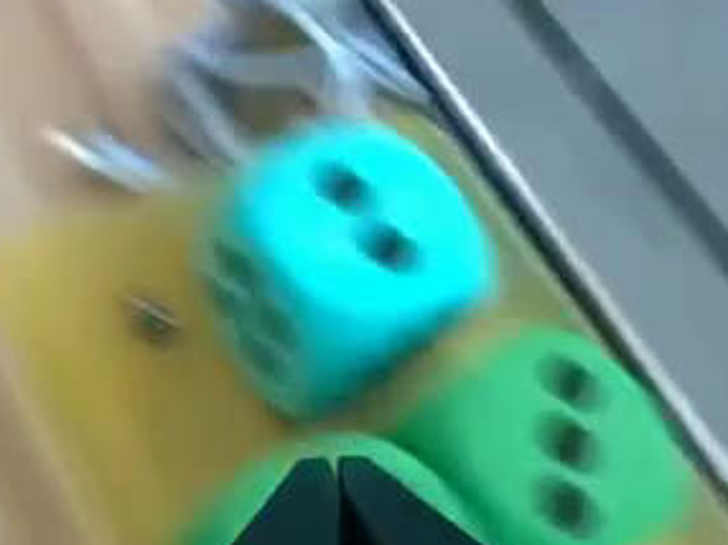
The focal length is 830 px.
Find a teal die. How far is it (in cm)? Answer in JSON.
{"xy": [344, 266], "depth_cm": 27.1}
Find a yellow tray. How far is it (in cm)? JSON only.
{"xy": [159, 421], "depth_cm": 32.3}
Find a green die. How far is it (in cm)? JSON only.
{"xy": [543, 436], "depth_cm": 25.6}
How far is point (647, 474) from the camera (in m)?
0.26
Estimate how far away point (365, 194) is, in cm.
28.5
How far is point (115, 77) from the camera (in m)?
0.39
